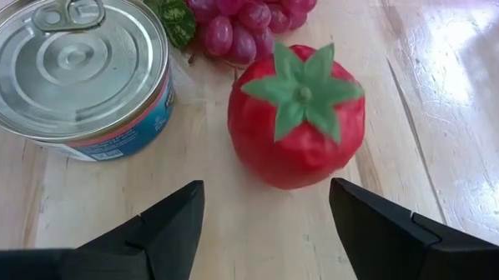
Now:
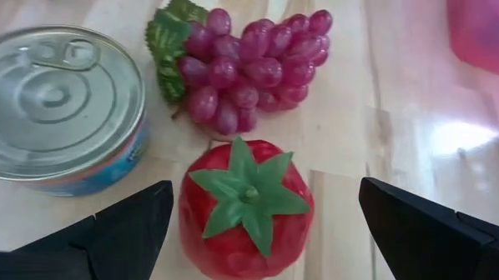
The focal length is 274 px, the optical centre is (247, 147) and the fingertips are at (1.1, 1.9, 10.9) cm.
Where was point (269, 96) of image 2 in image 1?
[279, 14]
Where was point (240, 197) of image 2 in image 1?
[296, 98]
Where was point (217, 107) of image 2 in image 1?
[233, 34]
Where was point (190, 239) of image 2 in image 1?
[256, 150]
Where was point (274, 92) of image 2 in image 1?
[284, 8]
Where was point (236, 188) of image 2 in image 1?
[289, 91]
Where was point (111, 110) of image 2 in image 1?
[137, 58]
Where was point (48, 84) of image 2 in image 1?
[67, 47]
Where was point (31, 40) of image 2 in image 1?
[33, 9]
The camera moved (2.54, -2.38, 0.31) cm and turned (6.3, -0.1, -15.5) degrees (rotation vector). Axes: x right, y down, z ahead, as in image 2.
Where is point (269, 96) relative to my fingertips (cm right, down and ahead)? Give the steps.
In image 1: (279, 14)
Lens distortion: small
With the camera's turn undone = (279, 14) rotated by (-6.3, 0.1, 15.5) degrees = (307, 62)
Parallax in x = 307 - 269 = 38 px
Pixels from centre = 307 - 247 = 60 px
Depth = (focal length × move right - pixels from centre × move ahead) / parallax = (274 × 2.54 - 60 × 0.31) / 38 = (695.96 - 18.6) / 38 = 677.36 / 38 = 17.8 cm
Right of the camera = (x - centre x) × depth / focal length = (269 - 247) × 17.8 / 274 = 1.4 cm
Down from the camera = (y - centre y) × depth / focal length = (96 - 147) × 17.8 / 274 = -3.3 cm
Offset = (right, down, depth) - fingertips = (1.4, -3.3, 17.8) - (1.1, 1.9, 10.9) = (0.3, -5.2, 6.9) cm
Between the fingers? no
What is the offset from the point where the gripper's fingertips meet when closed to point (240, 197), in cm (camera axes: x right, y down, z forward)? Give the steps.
In image 1: (296, 98)
Lens distortion: small
With the camera's turn undone = (296, 98) rotated by (-6.3, 0.1, 15.5) degrees = (303, 143)
Parallax in x = 303 - 240 = 63 px
Pixels from centre = 303 - 247 = 56 px
Depth = (focal length × move right - pixels from centre × move ahead) / parallax = (274 × 2.54 - 56 × 0.31) / 63 = (695.96 - 17.36) / 63 = 678.6 / 63 = 10.8 cm
Right of the camera = (x - centre x) × depth / focal length = (240 - 247) × 10.8 / 274 = -0.3 cm
Down from the camera = (y - centre y) × depth / focal length = (197 - 147) × 10.8 / 274 = 2.0 cm
Offset = (right, down, depth) - fingertips = (-0.3, 2.0, 10.8) - (1.1, 1.9, 10.9) = (-1.4, 0.1, -0.1) cm
Between the fingers? yes
